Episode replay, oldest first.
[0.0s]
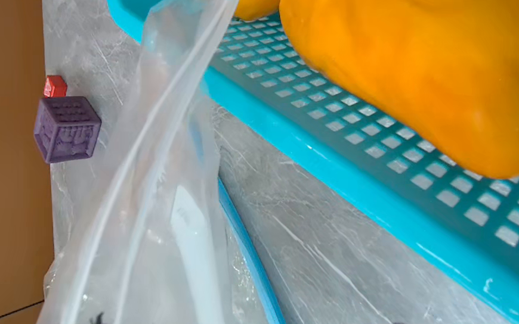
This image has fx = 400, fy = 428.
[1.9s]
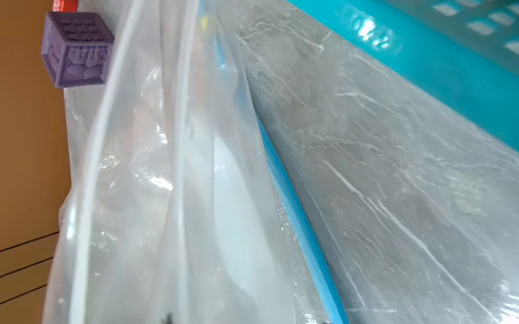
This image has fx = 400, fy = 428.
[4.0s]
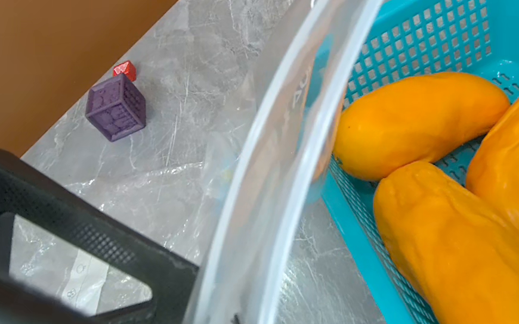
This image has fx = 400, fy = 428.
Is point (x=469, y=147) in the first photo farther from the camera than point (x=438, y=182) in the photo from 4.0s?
Nope
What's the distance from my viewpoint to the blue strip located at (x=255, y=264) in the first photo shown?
About 33 centimeters
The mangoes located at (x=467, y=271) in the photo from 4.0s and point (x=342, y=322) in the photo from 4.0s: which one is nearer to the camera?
The mangoes located at (x=467, y=271) in the photo from 4.0s
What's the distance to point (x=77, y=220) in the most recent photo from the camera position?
About 11 centimeters
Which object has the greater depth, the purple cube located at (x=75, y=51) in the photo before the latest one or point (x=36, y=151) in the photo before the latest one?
Point (x=36, y=151) in the photo before the latest one
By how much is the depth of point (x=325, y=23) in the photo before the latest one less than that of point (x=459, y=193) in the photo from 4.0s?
15 centimeters
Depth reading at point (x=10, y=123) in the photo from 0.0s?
About 60 centimeters
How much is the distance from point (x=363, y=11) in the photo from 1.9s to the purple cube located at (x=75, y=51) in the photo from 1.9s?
About 37 centimeters
